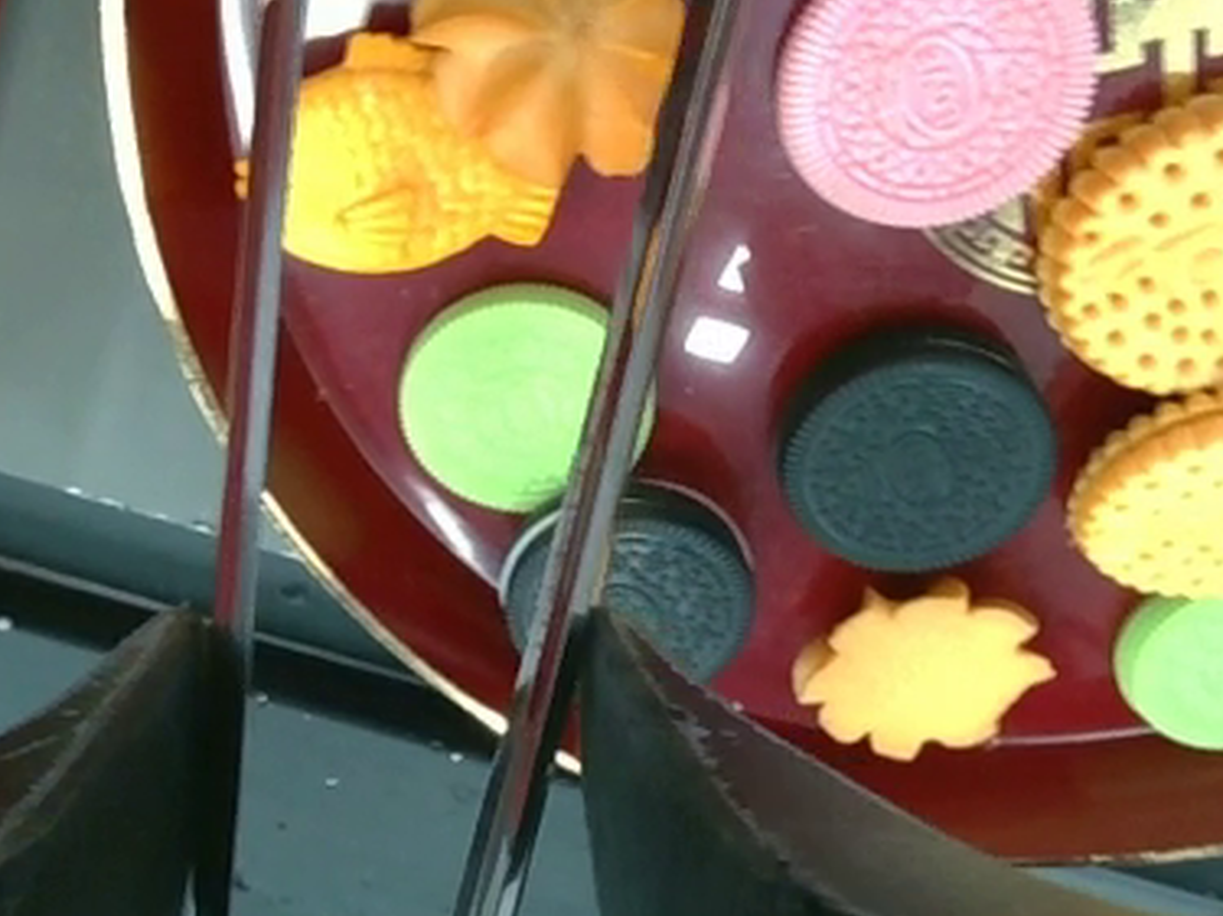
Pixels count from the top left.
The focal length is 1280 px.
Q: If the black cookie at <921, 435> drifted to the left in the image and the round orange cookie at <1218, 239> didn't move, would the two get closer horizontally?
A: No
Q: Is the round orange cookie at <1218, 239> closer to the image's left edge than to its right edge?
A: No
